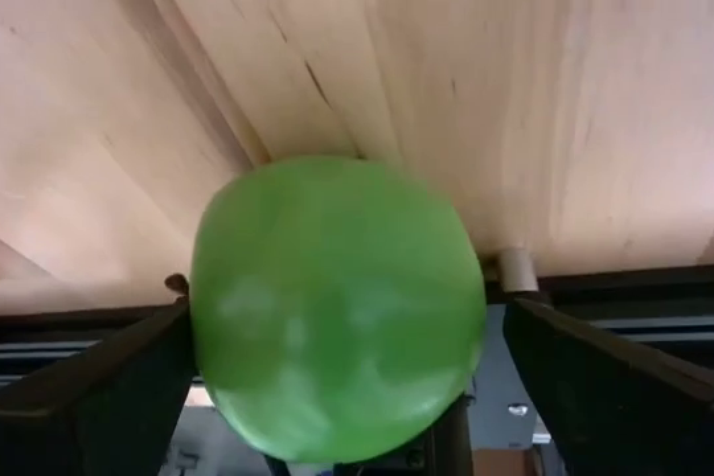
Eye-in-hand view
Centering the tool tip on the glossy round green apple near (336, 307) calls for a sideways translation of 0.7 cm left.
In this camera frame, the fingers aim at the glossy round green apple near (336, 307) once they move up.
